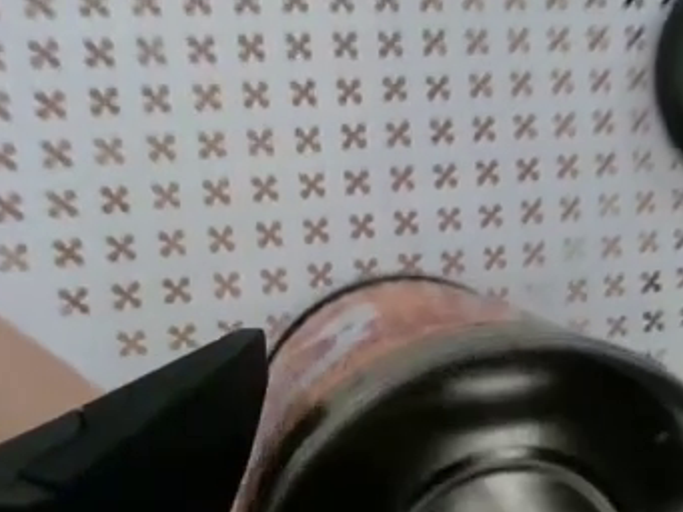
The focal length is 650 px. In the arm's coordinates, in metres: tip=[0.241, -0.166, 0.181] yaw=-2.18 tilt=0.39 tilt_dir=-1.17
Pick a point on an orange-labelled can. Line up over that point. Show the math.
Orange-labelled can: pixel (503, 463)
Going straight down, the gripper lands at: (502, 358)
Error right in the picture ≈ -0.007 m
Error up in the picture ≈ -0.010 m
Picture right, in the arm's axes = (cos(yaw), sin(yaw)) = (cos(-2.18), sin(-2.18)) = (-0.572, -0.820)
Picture up, in the arm's axes = (-sin(yaw), cos(yaw)) = (0.820, -0.572)
Move = error right × picture right + error up × picture up = -0.007 × (-0.572, -0.820) + (-0.010) × (0.820, -0.572) = (-0.004, 0.011) m
Target = tip + move = (0.241, -0.166) + (-0.004, 0.011) = (0.237, -0.155) m
Distance to move = √((-0.004)² + 0.011²) = 0.012 m
Lined up to begin with (within 0.02 m)? 0.012 < 0.02, so yes
